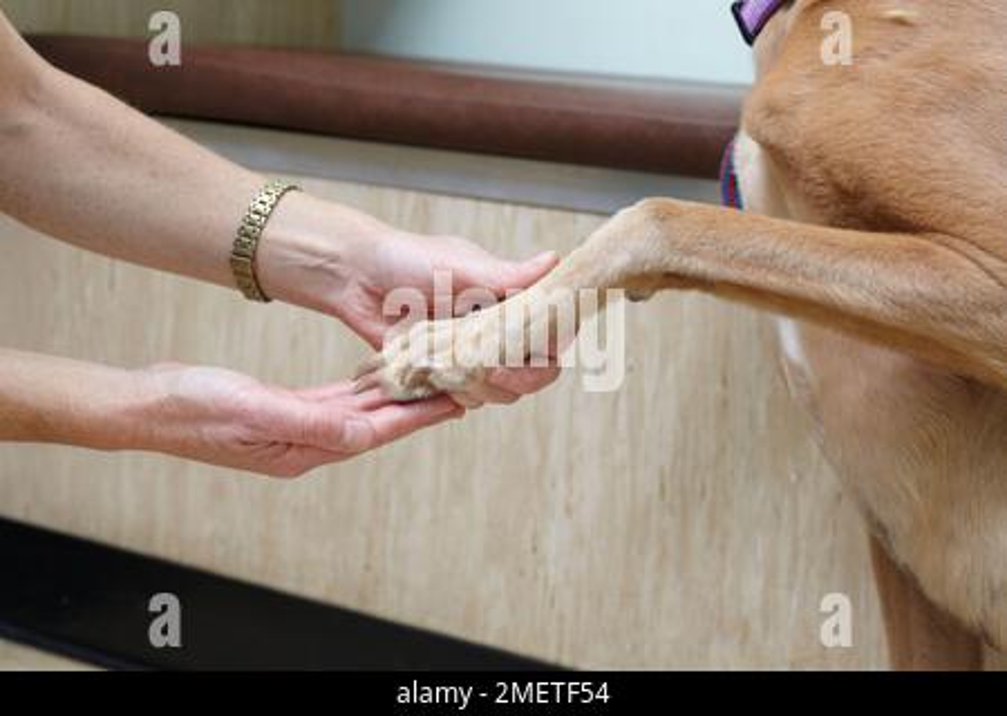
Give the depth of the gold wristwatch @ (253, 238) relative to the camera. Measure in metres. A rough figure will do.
1.3 metres
